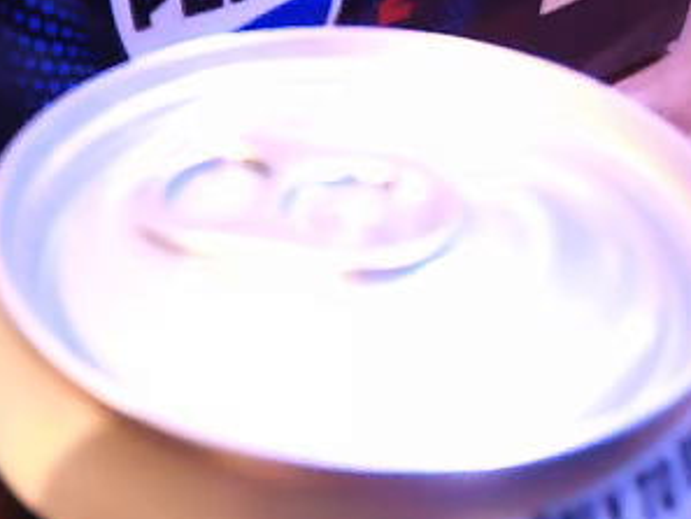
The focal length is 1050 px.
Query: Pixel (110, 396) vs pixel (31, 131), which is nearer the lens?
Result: Pixel (110, 396)
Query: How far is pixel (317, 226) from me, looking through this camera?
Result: 2.9 inches
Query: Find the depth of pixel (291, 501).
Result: 2.3 inches
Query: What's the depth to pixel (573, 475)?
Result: 2.4 inches
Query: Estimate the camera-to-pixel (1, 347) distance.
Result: 2.7 inches
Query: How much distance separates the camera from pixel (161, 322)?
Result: 2.6 inches
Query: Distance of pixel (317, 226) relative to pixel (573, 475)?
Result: 1.0 inches
